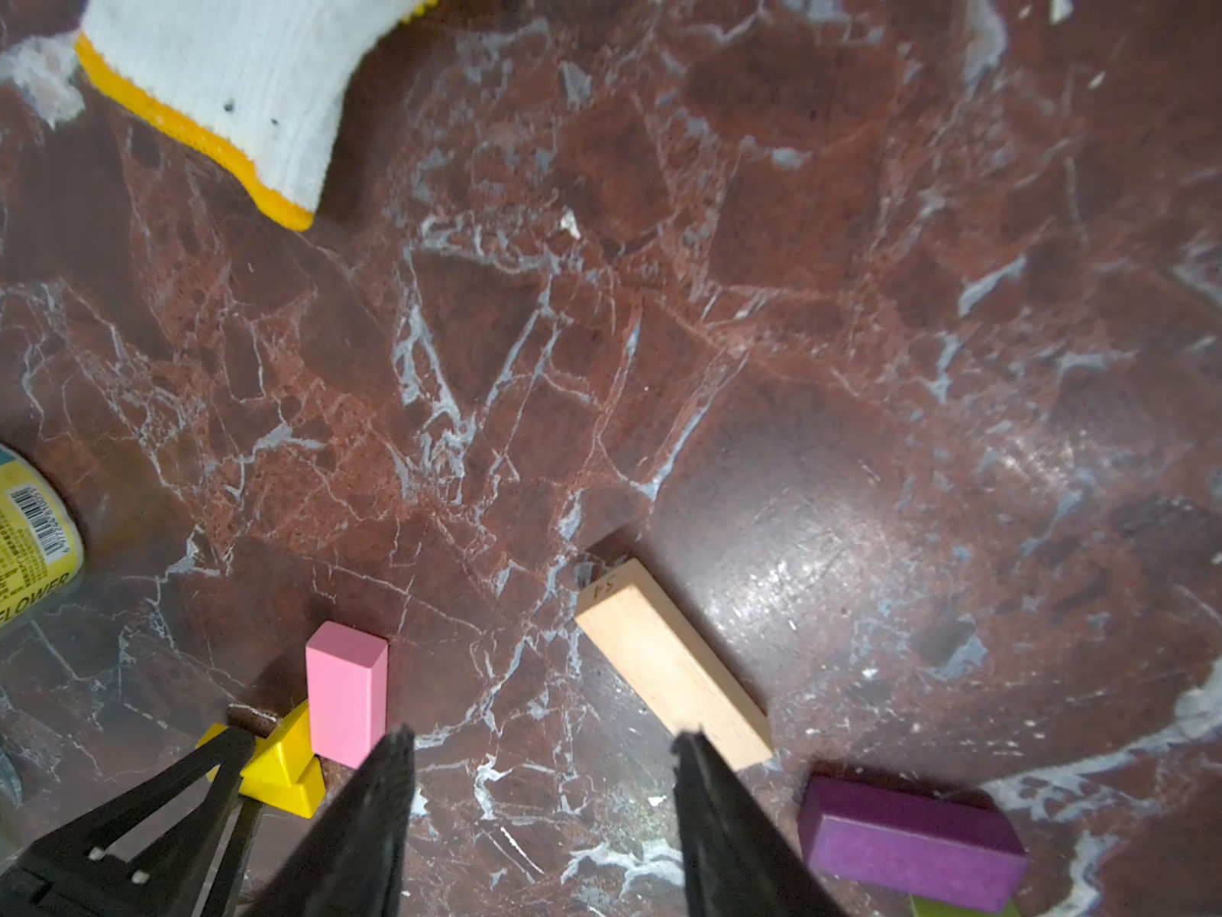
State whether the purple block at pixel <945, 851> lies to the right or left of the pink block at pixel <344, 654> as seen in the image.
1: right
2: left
1
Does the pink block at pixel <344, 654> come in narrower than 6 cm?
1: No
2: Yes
2
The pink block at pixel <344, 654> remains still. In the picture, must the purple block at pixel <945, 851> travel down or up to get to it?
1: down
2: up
2
